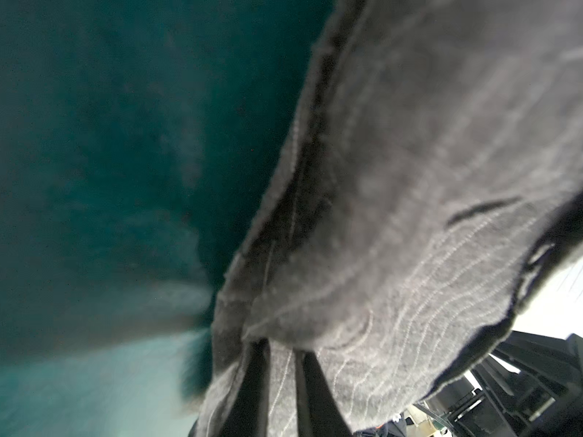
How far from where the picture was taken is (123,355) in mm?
75

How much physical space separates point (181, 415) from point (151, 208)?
12.1 centimetres

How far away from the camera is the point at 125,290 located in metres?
0.060

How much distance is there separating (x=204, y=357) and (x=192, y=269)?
2.01 inches

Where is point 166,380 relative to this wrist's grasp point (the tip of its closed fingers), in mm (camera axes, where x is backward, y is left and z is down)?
(0, 45, 10)

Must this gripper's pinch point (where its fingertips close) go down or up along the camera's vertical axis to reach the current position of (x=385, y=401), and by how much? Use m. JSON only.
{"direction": "down", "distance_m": 0.047}

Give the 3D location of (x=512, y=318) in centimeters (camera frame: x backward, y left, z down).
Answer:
(-12.3, -10.7, 4.5)

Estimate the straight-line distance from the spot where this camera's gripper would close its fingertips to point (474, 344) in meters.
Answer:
0.111

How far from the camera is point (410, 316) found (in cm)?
9.9

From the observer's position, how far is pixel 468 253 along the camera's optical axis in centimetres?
8.4

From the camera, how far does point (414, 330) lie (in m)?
0.106

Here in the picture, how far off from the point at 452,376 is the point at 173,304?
16.6cm

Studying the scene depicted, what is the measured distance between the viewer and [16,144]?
3.5cm

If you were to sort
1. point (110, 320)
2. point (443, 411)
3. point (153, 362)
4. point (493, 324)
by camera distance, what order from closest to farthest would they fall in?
point (110, 320), point (153, 362), point (493, 324), point (443, 411)

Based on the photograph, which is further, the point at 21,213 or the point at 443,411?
the point at 443,411

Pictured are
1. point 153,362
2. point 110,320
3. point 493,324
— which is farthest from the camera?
point 493,324

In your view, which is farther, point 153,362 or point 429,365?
point 429,365

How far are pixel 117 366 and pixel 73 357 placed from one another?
0.014m

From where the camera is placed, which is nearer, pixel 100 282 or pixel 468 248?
pixel 100 282

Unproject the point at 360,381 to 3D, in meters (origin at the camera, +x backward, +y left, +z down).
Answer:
(-0.118, -0.032, 0.072)

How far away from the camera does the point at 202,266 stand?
0.068 metres

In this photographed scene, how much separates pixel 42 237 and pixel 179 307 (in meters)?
0.039

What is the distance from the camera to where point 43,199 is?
0.133ft

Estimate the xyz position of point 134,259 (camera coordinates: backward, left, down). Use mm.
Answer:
(-56, 37, 9)

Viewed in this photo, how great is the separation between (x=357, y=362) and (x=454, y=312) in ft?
0.151

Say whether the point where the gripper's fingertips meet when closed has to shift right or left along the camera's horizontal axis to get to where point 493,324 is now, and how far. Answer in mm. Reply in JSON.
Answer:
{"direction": "right", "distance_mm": 105}

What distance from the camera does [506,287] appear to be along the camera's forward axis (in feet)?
0.341
